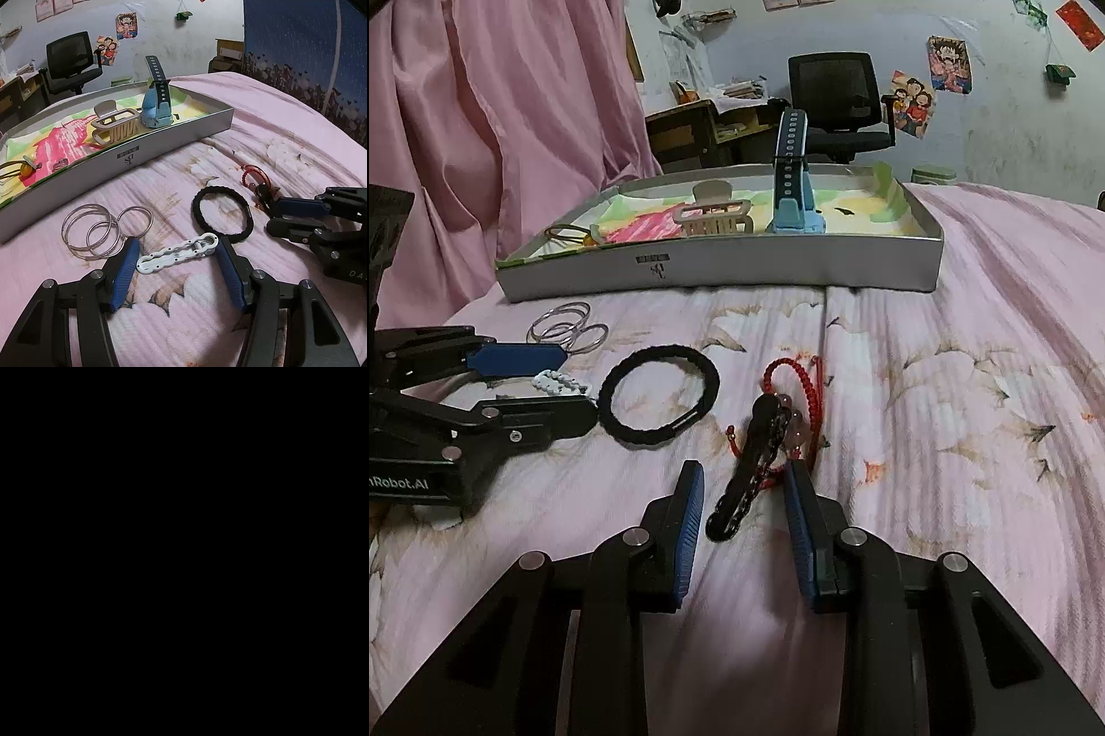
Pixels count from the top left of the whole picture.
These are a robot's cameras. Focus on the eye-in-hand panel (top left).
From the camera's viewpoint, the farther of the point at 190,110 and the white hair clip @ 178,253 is the point at 190,110.
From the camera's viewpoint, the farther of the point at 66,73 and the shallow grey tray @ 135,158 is the point at 66,73.
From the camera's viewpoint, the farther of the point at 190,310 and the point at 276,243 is the point at 276,243.
